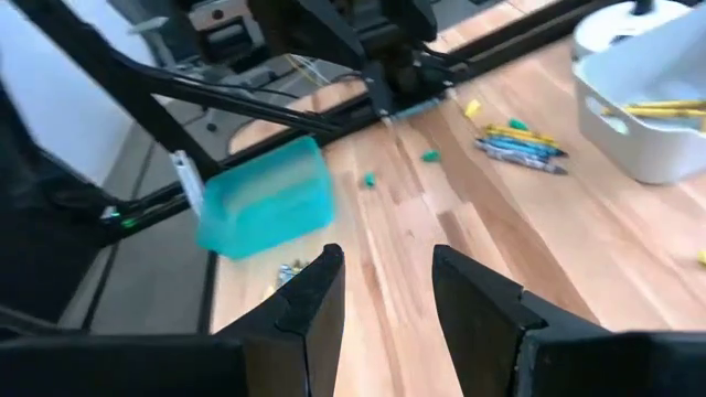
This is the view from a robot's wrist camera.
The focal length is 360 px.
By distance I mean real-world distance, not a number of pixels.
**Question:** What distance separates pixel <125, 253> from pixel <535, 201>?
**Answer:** About 240.9 centimetres apart.

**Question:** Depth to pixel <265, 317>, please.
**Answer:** 6.2 centimetres.

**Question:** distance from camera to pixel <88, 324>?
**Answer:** It's about 185.5 centimetres away.

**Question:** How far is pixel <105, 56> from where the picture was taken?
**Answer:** Looks like 44.2 centimetres.

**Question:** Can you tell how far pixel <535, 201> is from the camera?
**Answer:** Looks like 39.0 centimetres.

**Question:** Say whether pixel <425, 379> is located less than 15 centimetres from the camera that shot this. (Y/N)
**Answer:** N

